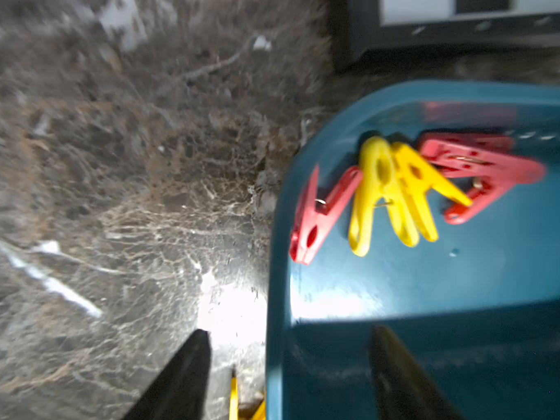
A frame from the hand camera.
Input: How much do the fingers need to go left or right to get in line with the yellow clothespin at column 420, row 177 (m)? Round it.
Output: Right: 0.07 m.
Input: How far ahead along the tool axis is the yellow clothespin at column 420, row 177 from the TCP (m)? Round it.
Output: Roughly 0.07 m.
